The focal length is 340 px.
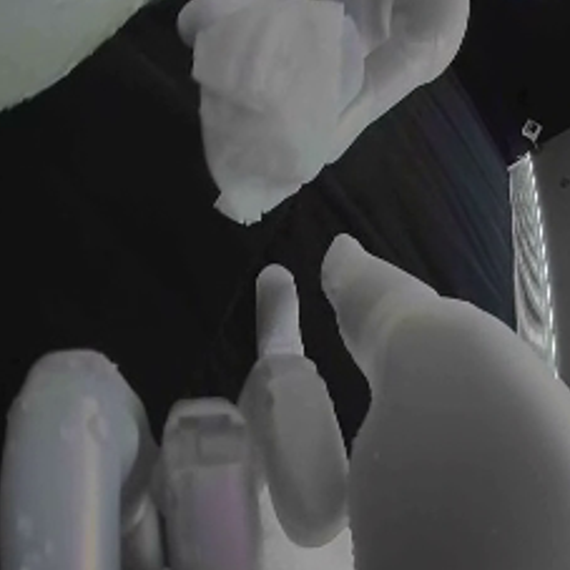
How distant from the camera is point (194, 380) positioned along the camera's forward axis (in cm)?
57.8

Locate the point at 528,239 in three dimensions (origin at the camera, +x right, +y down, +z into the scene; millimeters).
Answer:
(1606, -314, 1893)

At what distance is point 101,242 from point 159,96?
1.019 feet

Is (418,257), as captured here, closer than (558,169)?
Yes

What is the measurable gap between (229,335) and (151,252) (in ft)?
0.629

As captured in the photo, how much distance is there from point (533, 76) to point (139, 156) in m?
2.759

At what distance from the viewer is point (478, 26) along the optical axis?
2.068 metres

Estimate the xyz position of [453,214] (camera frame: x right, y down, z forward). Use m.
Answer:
(0.781, -0.293, 1.471)

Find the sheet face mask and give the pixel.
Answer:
(272, 96)

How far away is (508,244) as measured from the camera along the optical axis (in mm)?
1920

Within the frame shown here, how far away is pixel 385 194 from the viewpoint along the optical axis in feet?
3.811

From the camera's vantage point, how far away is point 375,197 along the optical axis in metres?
1.115

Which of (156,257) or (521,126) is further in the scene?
(521,126)

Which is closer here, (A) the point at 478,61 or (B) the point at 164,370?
(B) the point at 164,370

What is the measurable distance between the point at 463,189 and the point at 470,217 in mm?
137

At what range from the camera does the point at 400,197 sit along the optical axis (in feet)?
4.000

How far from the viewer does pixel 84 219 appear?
54.9 centimetres

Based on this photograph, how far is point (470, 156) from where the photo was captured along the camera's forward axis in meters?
1.891
